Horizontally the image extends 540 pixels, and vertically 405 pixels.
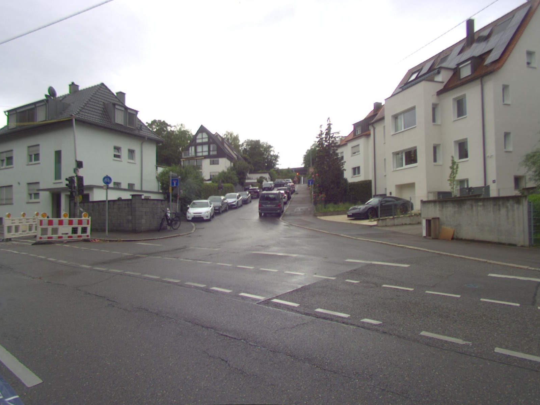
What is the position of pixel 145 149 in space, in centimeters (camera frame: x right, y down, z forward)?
(-1118, -465, 2958)

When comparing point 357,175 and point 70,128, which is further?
point 357,175

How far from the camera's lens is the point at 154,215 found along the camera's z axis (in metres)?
17.9

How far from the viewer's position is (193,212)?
24037mm

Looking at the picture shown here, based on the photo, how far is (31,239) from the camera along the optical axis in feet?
53.7

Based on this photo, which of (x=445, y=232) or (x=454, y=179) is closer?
(x=445, y=232)

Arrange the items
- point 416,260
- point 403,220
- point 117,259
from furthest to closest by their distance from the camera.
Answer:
1. point 403,220
2. point 117,259
3. point 416,260

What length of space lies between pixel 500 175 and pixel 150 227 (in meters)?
21.6

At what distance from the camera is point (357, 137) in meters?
45.2

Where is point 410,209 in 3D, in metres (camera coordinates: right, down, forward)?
(8.44, 0.42, 20.83)

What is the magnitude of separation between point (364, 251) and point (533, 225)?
207 inches

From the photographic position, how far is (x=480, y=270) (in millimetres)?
7218

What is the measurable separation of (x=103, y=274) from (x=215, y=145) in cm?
4607

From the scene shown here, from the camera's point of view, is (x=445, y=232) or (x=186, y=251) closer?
(x=186, y=251)

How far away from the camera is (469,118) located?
23.8 metres

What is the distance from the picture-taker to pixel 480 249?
10162 mm

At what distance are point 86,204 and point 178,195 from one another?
21.8 feet

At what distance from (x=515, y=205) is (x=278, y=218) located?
1801 centimetres

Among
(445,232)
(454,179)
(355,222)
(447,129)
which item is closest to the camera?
(445,232)

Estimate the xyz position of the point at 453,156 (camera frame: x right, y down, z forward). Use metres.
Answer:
(13.17, -3.22, 25.09)

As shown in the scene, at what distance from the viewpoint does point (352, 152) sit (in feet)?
154

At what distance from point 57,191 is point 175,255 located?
1816cm

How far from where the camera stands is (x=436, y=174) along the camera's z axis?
25.8 m
